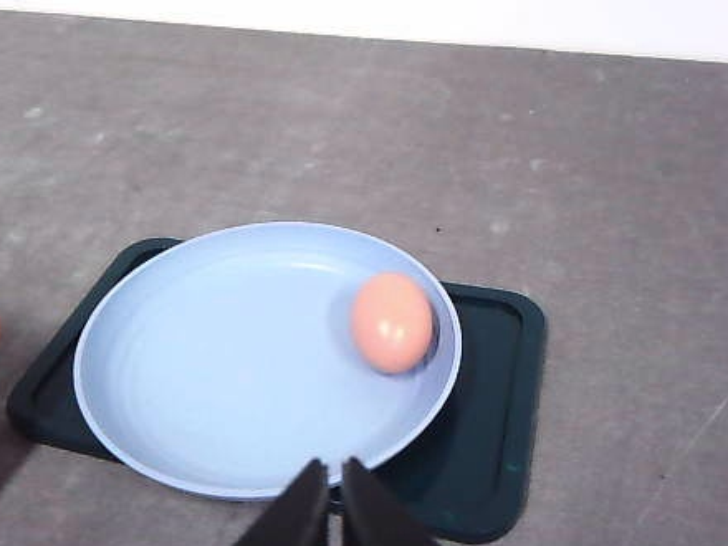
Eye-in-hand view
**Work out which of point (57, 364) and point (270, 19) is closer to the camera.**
Point (57, 364)

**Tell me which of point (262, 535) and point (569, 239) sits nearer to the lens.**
Point (262, 535)

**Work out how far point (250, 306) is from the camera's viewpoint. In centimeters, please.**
43.4 centimeters

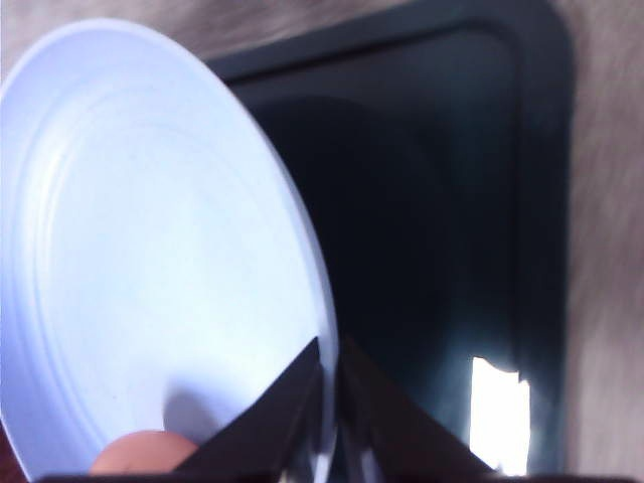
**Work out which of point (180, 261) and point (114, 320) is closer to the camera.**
Point (180, 261)

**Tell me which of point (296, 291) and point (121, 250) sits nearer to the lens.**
Point (296, 291)

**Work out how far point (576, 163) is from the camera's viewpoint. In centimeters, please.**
12.0 centimeters

